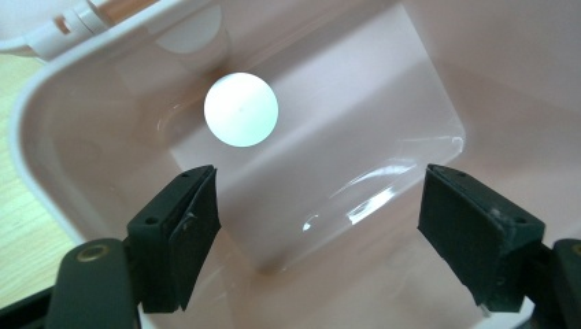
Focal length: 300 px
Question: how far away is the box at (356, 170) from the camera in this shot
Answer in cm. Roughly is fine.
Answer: 23

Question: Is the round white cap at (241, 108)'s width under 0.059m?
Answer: yep

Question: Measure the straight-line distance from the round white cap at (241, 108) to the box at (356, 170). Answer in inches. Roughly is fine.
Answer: 4

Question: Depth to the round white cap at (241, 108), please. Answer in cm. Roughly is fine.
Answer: 16

